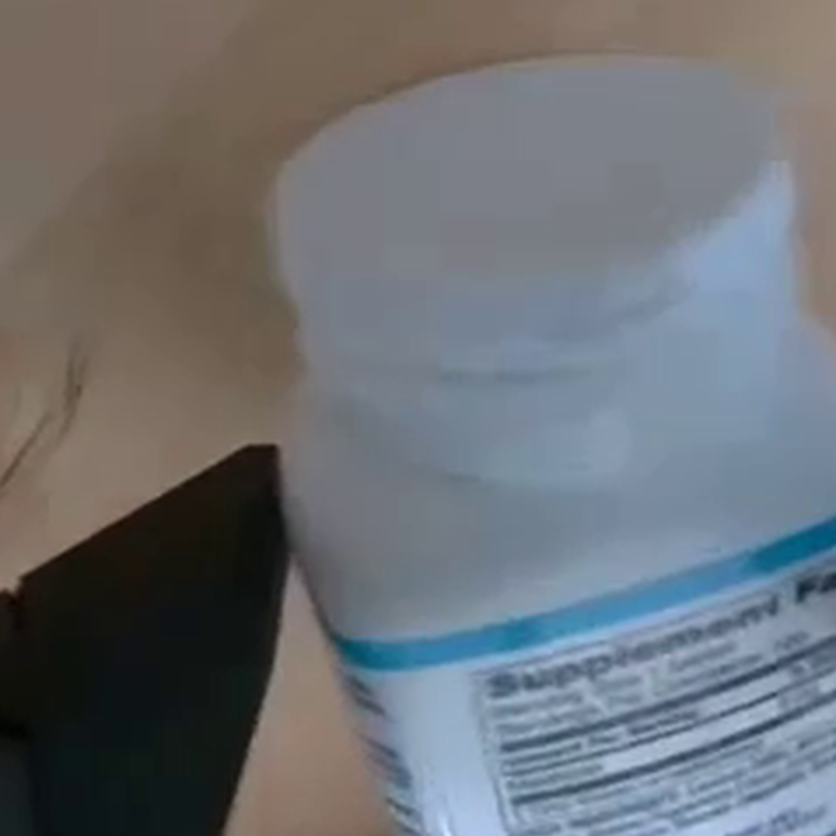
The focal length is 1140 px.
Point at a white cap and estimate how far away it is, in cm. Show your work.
Location: (547, 197)
Endpoints: (277, 260), (787, 168)
Apparent span = √((787 − 277)² + (260 − 168)²) = 518 px
Real span ≈ 4.4 cm
Distance from the camera = focal length × real span ÷ apparent span = 1140 × 4.4 ÷ 518 = 9.7 cm
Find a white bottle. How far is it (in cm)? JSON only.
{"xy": [585, 449], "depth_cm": 8.7}
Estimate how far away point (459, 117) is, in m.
0.101
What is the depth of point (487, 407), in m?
0.087
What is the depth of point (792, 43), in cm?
10.8
